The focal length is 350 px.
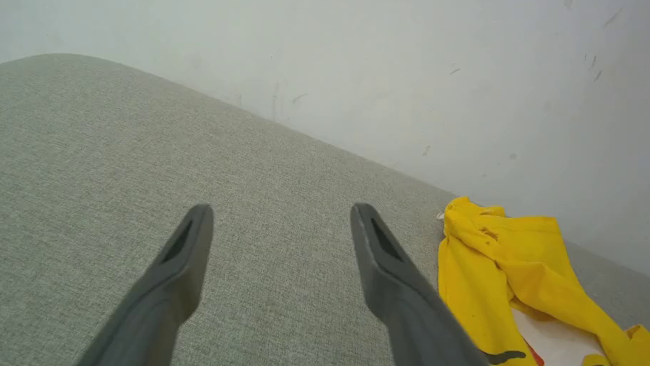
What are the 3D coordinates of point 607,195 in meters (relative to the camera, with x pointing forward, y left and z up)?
(0.602, -0.454, -0.019)

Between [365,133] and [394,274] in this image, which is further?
[365,133]

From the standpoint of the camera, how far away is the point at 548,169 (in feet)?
1.932

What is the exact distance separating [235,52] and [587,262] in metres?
0.555

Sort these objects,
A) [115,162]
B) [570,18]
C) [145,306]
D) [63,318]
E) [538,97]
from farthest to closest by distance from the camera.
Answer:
1. [538,97]
2. [570,18]
3. [115,162]
4. [63,318]
5. [145,306]

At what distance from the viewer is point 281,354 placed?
7.66 inches

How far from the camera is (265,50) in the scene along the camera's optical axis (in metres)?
0.539

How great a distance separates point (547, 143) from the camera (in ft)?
1.855

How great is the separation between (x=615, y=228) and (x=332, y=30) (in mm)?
578

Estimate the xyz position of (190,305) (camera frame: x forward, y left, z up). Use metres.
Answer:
(0.084, 0.033, -0.029)

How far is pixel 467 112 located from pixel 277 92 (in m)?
0.297

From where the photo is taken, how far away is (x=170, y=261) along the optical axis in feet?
0.269

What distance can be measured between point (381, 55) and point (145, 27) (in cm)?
37.8

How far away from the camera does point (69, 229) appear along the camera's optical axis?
0.203 meters

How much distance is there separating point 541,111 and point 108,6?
68.9 centimetres

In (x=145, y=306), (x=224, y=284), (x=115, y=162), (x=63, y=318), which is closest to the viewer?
(x=145, y=306)

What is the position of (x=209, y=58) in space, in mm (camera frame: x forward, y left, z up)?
(554, 187, 202)

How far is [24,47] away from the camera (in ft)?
1.883

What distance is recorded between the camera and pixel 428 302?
0.244 ft

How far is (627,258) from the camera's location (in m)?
0.661

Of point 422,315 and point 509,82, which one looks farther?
point 509,82

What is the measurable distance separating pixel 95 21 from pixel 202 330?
22.95 inches
